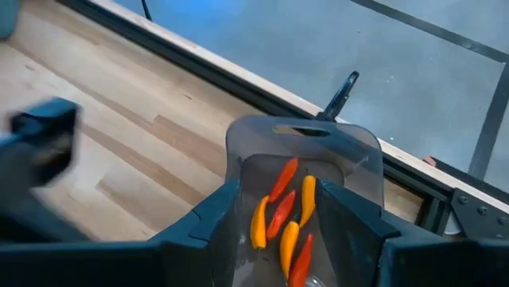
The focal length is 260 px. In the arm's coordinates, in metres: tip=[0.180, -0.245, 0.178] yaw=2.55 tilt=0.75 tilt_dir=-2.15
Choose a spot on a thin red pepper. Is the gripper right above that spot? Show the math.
Thin red pepper: pixel (285, 206)
Spot straight below the gripper: (272, 224)
Gap right in the image ≈ 0.014 m
Gap up in the image ≈ 0.018 m
Image right, in the arm's axes = (cos(yaw), sin(yaw)) = (cos(2.55), sin(2.55)) = (-0.830, 0.558)
Image up, in the arm's axes = (-sin(yaw), cos(yaw)) = (-0.558, -0.830)
Move = gap right × image right + gap up × image up = 0.014 × (-0.830, 0.558) + 0.018 × (-0.558, -0.830) = (-0.022, -0.007) m
Goal = tip + move = (0.180, -0.245) + (-0.022, -0.007) = (0.158, -0.252) m
Length of the move = √((-0.022)² + (-0.007)²) = 0.023 m
Lined up (within 0.02 m)? 0.023 ≥ 0.02, so no
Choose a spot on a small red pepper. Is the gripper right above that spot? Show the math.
Small red pepper: pixel (299, 273)
Spot straight below the gripper: (272, 224)
Gap right in the image ≈ 0.026 m
Gap up in the image ≈ -0.046 m
Image right, in the arm's axes = (cos(yaw), sin(yaw)) = (cos(2.55), sin(2.55)) = (-0.830, 0.558)
Image up, in the arm's axes = (-sin(yaw), cos(yaw)) = (-0.558, -0.830)
Move = gap right × image right + gap up × image up = 0.026 × (-0.830, 0.558) + (-0.046) × (-0.558, -0.830) = (0.004, 0.053) m
Goal = tip + move = (0.180, -0.245) + (0.004, 0.053) = (0.184, -0.192) m
Length of the move = √(0.004² + 0.053²) = 0.053 m
Lined up (within 0.02 m)? 0.053 ≥ 0.02, so no
